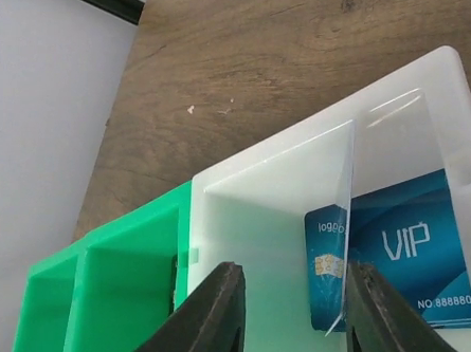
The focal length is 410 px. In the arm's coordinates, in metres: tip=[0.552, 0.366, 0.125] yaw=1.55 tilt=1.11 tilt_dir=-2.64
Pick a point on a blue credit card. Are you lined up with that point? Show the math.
Blue credit card: pixel (402, 223)
Going straight down, the gripper lands at: (454, 304)
Offset right in the picture ~ -0.016 m
Offset up in the picture ~ 0.032 m
Picture right, in the arm's axes = (cos(yaw), sin(yaw)) = (cos(1.55), sin(1.55)) = (0.021, 1.000)
Picture up, in the arm's axes = (-sin(yaw), cos(yaw)) = (-1.000, 0.021)
Move = offset right * picture right + offset up * picture up = -0.016 * (0.021, 1.000) + 0.032 * (-1.000, 0.021) = (-0.032, -0.015) m
Target = tip + move = (0.552, 0.366) + (-0.032, -0.015) = (0.520, 0.351) m
Length of the move = sqrt((-0.032)**2 + (-0.015)**2) = 0.035 m
Lined up (within 0.02 m)? 0.035 >= 0.02, so no
